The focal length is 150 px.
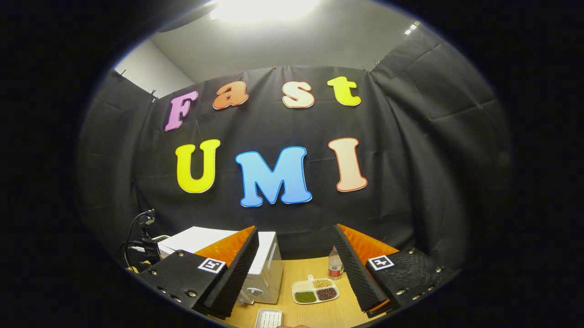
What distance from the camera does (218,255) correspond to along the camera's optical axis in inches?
3.11

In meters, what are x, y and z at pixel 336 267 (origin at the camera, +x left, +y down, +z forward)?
(-0.150, 0.399, 0.375)

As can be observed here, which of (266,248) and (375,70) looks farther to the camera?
(375,70)

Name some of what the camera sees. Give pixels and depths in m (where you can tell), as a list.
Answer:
- bottle (336, 267): 0.375 m
- small white tray (269, 318)

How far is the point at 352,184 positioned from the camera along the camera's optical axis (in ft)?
2.17

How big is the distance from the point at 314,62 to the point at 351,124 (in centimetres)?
164.1

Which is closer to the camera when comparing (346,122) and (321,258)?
(321,258)

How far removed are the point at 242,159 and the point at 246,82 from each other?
0.56m

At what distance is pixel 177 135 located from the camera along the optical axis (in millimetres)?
667

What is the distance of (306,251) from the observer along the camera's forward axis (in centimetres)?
60.2

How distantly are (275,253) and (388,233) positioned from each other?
2.014 ft

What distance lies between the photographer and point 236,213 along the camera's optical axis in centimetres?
63.5

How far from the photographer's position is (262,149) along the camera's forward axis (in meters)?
0.68

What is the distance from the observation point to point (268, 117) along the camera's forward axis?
69.9cm

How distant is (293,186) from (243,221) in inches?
12.31

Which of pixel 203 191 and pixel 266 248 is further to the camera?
pixel 203 191

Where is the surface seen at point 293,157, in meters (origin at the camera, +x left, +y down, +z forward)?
(-0.002, -0.047, 0.677)

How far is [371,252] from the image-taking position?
0.08 meters
